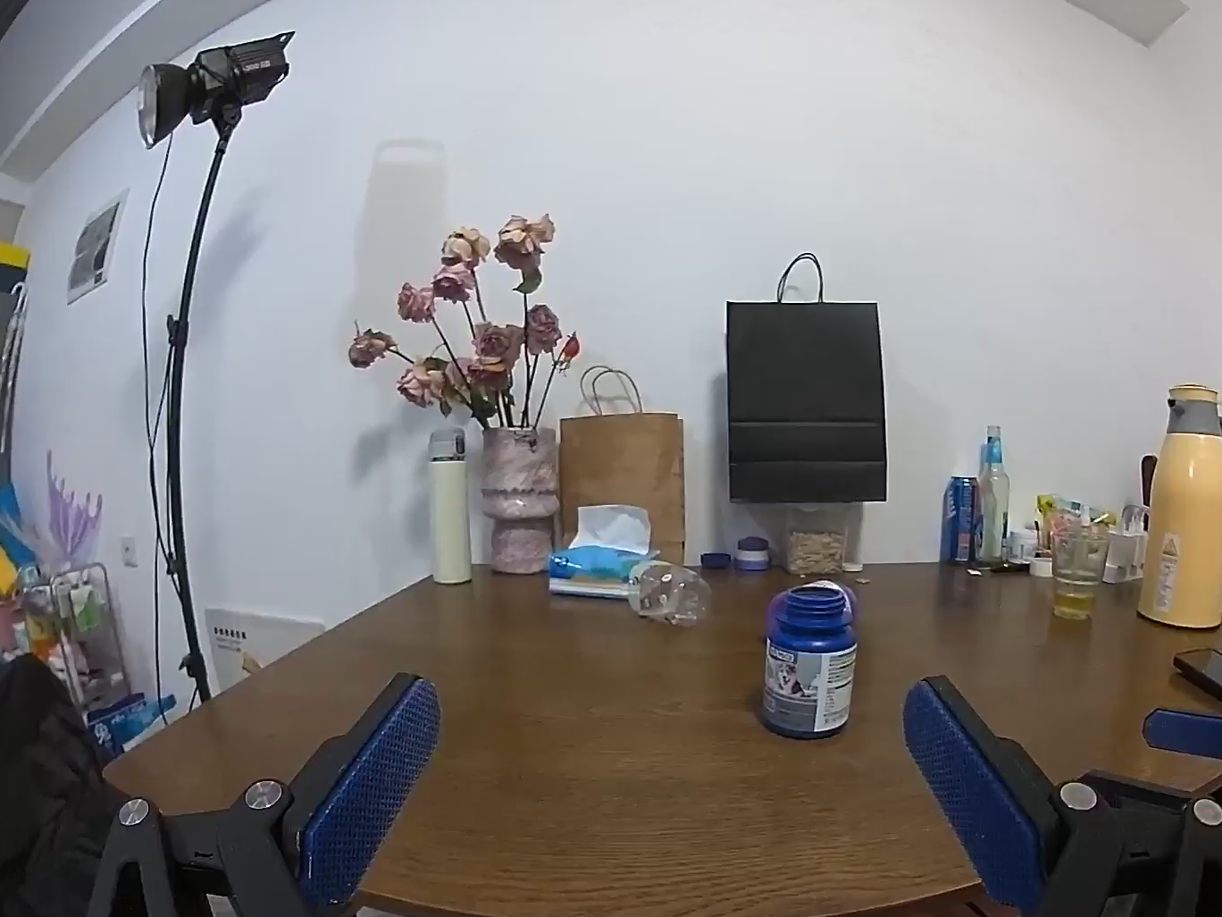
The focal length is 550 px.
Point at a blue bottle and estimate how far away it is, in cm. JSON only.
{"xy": [809, 657], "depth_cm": 34.2}
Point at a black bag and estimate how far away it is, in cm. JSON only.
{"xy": [805, 366], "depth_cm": 81.7}
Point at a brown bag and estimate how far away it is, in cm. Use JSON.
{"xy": [616, 459], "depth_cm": 90.4}
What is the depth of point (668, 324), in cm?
93.2
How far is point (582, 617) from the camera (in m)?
0.642
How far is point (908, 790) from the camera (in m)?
0.276
